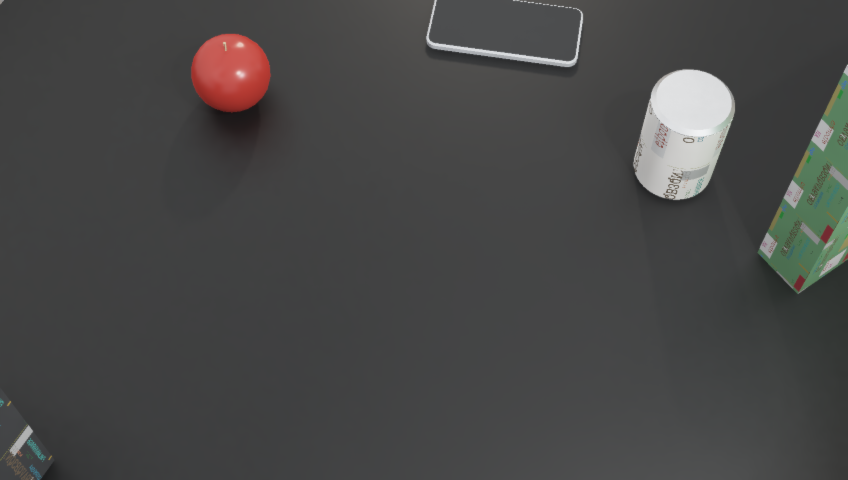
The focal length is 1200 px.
Q1. In this picture, how far from the camera is the phone near (507, 30)?
(A) 229 cm
(B) 427 cm
(C) 123 cm
(D) 797 cm
A1. (C)

Q2. How far does the camera sit from pixel (242, 106)?
(A) 115 cm
(B) 69 cm
A2. (A)

Q3. Need depth of pixel (803, 144) from the camera.
(A) 117 cm
(B) 82 cm
A3. (A)

